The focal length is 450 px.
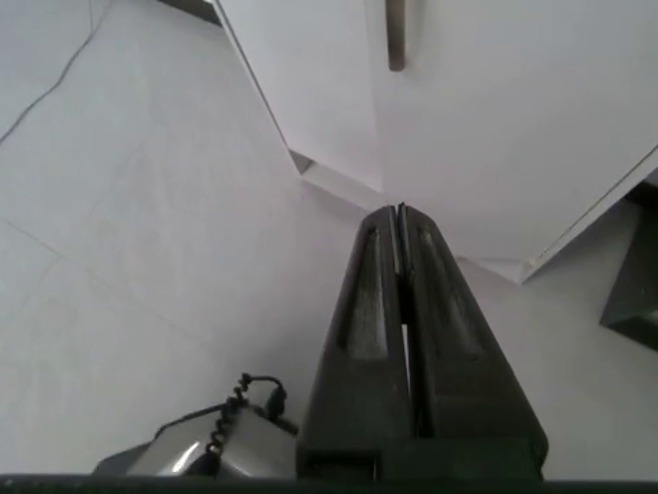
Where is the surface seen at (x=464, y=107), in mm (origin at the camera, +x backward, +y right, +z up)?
(-486, 151, 156)

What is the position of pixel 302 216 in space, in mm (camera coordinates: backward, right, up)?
(-1117, -66, 78)

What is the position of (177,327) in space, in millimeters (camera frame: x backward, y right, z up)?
(-1098, -362, -192)

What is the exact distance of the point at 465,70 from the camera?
16.93 inches

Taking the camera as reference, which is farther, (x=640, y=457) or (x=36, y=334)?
(x=36, y=334)

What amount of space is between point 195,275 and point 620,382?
990 millimetres

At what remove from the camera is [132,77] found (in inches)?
53.76

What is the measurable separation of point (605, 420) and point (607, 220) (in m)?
0.442

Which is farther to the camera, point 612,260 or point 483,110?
point 612,260

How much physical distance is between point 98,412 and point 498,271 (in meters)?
0.975

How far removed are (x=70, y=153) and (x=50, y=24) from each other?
0.520 metres

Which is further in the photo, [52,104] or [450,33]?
[52,104]

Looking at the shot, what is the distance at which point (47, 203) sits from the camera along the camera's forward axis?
1.276m

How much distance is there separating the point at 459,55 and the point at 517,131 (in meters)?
0.124

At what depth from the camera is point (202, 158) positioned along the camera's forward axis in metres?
1.228

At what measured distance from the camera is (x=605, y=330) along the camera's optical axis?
3.005 ft

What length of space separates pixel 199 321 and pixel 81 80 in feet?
2.864

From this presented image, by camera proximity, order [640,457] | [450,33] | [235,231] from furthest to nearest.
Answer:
1. [235,231]
2. [640,457]
3. [450,33]

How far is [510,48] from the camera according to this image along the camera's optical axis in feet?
1.238

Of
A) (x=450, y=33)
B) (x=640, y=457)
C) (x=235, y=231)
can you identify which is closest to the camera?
(x=450, y=33)

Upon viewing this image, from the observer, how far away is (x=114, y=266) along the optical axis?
1.173 m

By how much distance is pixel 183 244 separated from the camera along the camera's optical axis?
115.4cm

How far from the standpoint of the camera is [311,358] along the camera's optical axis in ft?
3.334
